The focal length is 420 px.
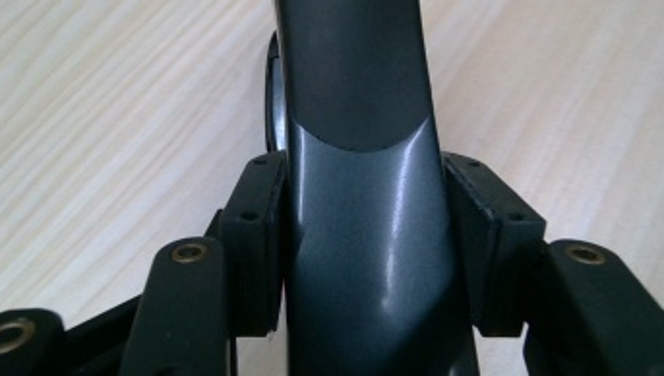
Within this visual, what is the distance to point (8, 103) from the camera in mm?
180

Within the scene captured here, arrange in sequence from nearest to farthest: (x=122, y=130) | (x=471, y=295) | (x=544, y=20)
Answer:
1. (x=471, y=295)
2. (x=122, y=130)
3. (x=544, y=20)

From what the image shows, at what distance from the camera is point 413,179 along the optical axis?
0.09 meters

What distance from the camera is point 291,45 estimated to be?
9.7cm

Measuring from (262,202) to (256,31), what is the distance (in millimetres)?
140

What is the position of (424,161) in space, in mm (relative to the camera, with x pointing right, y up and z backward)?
(20, 6, -91)

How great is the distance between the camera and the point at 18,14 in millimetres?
197

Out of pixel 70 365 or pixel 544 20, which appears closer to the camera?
pixel 70 365

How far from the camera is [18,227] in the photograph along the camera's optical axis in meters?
0.16

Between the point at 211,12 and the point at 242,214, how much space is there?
15.7 centimetres

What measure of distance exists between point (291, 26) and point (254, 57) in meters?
0.10

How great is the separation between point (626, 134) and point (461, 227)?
0.476 ft

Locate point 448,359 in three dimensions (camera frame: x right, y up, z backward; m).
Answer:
(0.023, -0.034, -0.082)

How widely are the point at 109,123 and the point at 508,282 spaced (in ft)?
0.56

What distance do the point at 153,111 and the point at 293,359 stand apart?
0.14 m

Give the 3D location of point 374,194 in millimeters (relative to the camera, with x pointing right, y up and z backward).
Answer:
(9, -1, -88)

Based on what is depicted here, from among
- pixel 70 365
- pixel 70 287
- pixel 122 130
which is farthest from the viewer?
pixel 122 130

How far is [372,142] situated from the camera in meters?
0.09

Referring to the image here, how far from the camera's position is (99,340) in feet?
0.22

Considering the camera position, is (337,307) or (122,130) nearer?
(337,307)

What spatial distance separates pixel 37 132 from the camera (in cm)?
17.6

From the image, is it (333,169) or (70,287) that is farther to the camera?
(70,287)

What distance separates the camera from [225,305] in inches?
2.45
